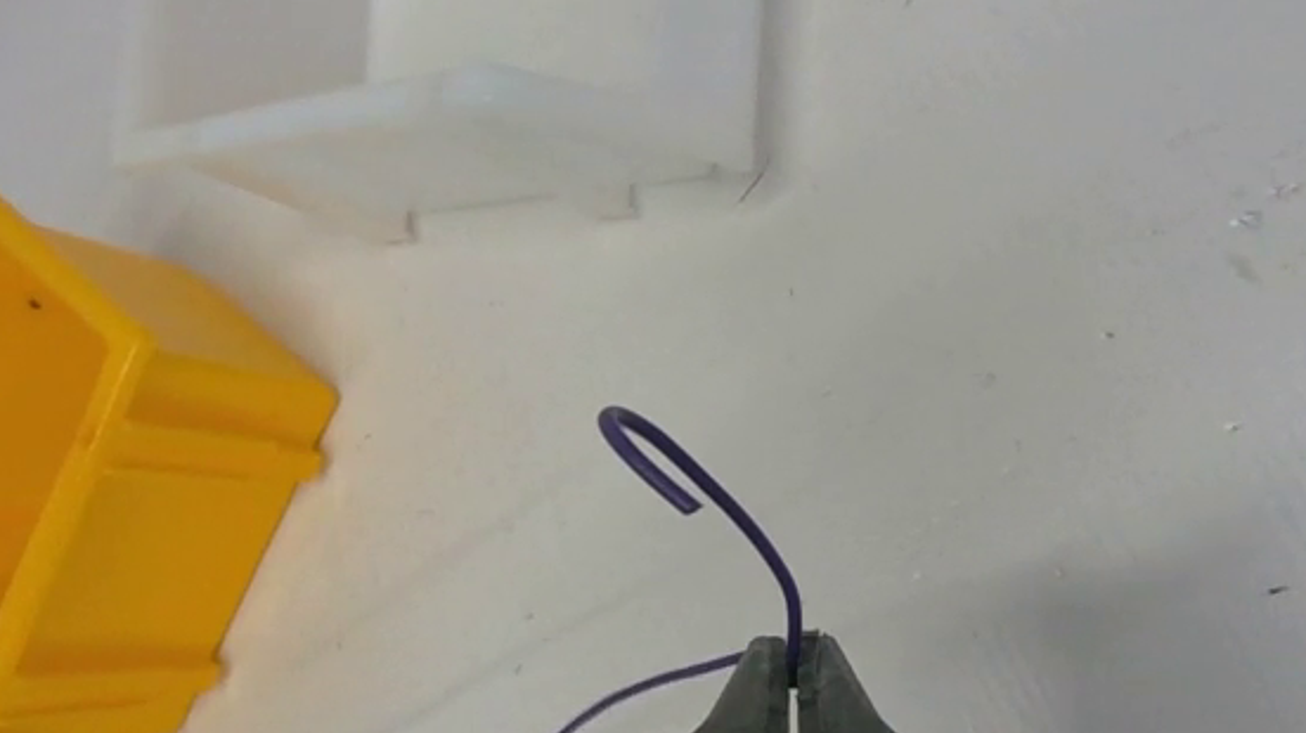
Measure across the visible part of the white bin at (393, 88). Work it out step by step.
Actual size ≈ 19.1 cm
Opposite edges: (121, 98), (755, 98)
Size in the image = 755 − 121 = 634 px
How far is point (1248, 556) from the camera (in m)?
0.230
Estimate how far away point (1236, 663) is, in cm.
23.0
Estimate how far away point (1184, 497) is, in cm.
23.7
